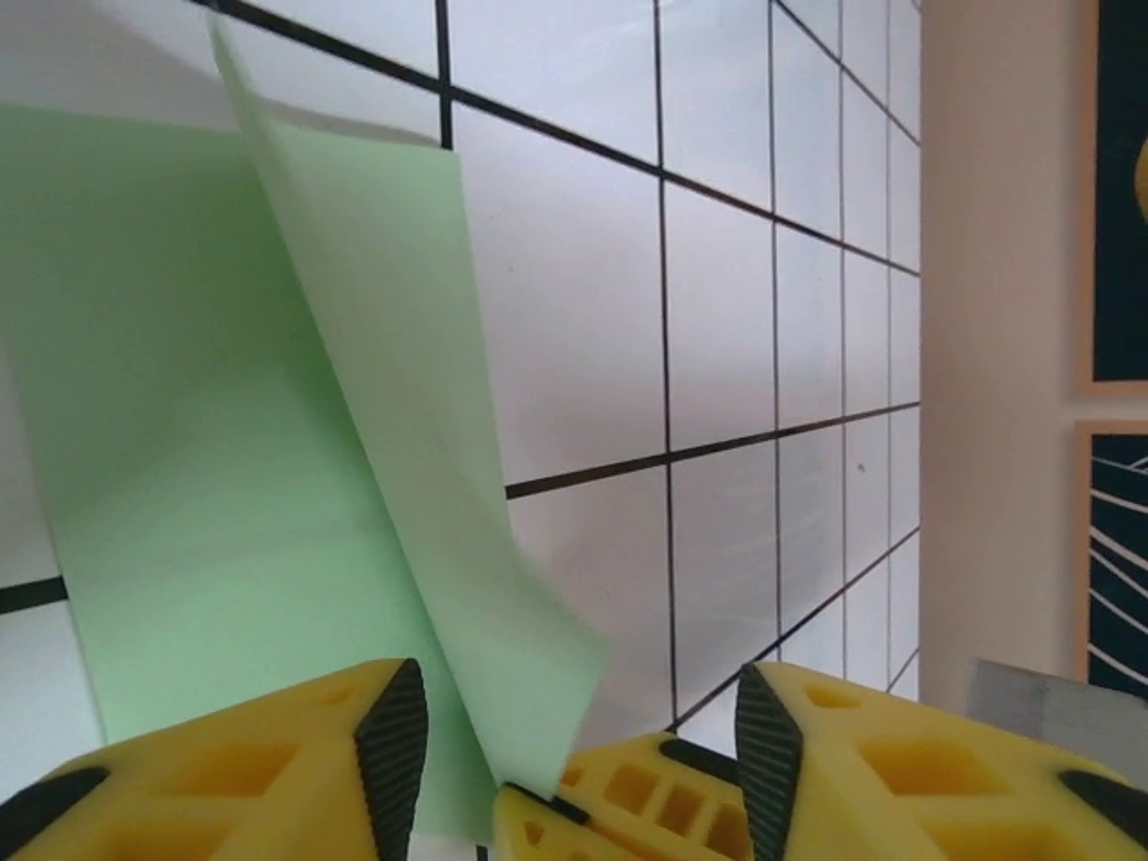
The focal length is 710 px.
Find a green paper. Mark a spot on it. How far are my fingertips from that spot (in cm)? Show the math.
Where the fingertips would meet: at (581, 693), depth ≈ 9.4 cm
Green paper: at (234, 564), depth ≈ 13.2 cm
Forward = object depth - fingertip depth = 13.2 - 9.4 = 3.8 cm
Right of the fingertips ≈ -6.4 cm
Down from the fingertips ≈ -1.0 cm
Distance = √(forward² + right² + down²) = √(3.8² + (-6.4)² + (-1.0)²) = 7.5 cm
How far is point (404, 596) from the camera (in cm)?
16.3
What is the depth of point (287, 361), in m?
0.14
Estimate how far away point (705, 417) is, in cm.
27.6
